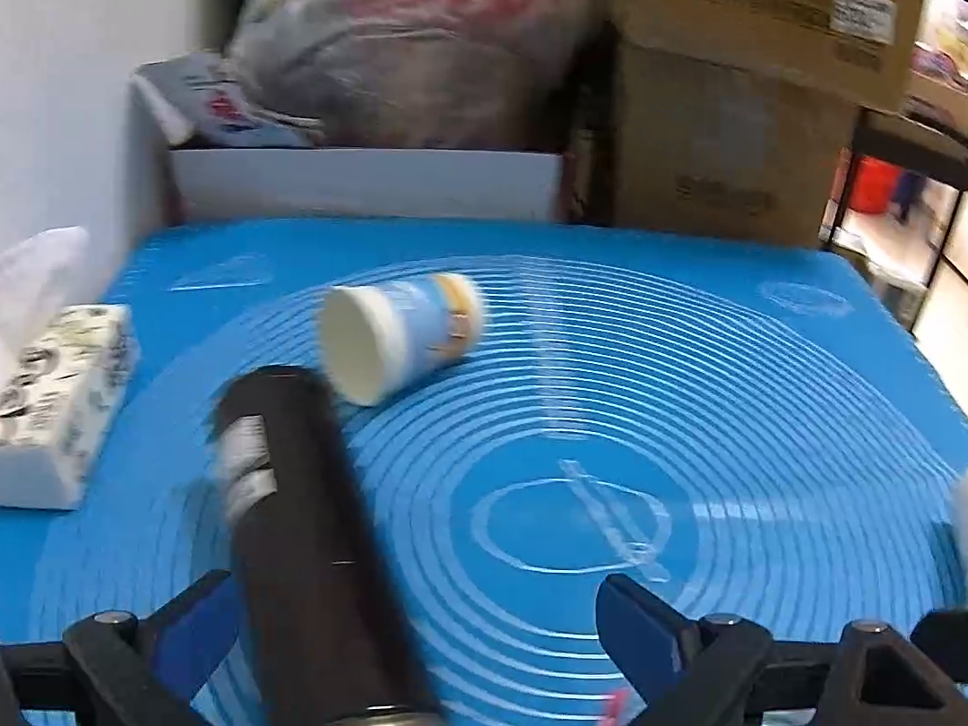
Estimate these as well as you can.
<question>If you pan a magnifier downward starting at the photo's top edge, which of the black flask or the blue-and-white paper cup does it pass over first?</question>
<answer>The blue-and-white paper cup.</answer>
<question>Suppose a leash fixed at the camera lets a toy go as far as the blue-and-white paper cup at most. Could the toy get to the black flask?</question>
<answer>Yes.</answer>
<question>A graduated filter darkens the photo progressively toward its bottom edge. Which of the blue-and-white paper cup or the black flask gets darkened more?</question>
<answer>The black flask.</answer>
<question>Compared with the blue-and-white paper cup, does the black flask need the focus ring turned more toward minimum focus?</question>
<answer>Yes.</answer>
